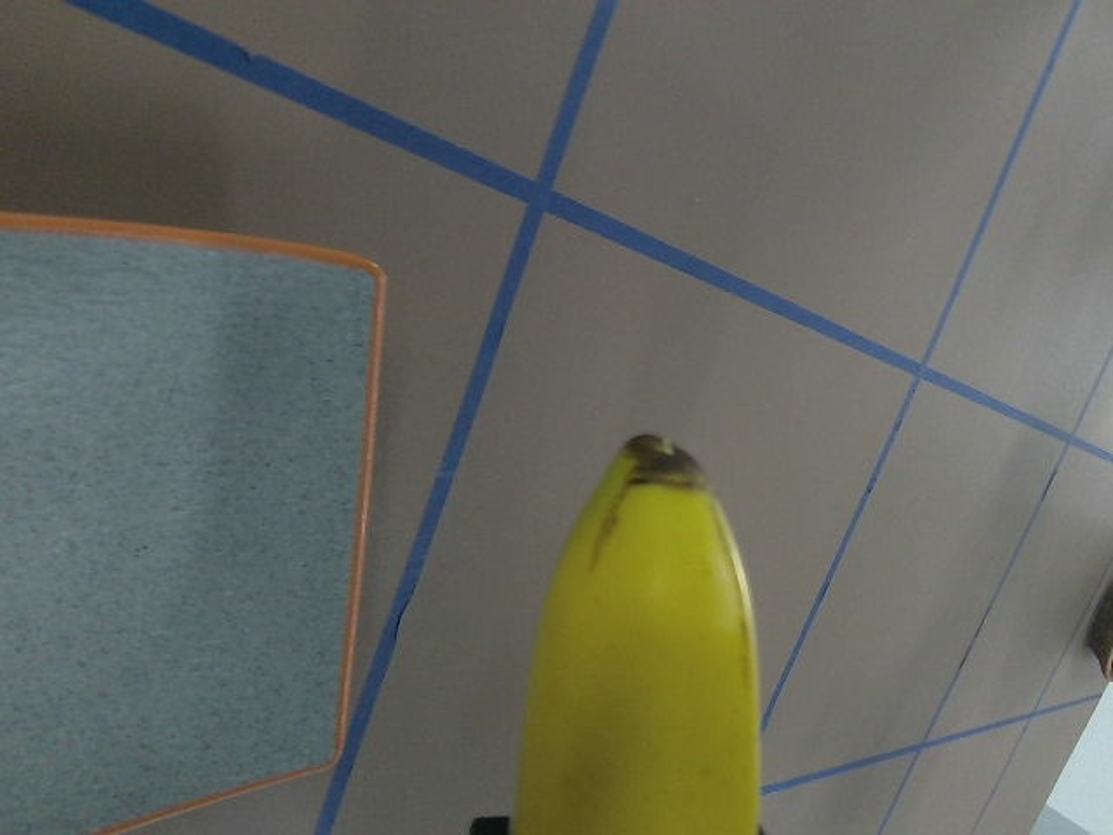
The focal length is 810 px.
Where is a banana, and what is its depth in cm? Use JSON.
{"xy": [644, 738], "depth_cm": 12.0}
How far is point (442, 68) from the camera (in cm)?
31.8
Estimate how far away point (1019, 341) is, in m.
0.73
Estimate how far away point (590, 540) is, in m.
0.13
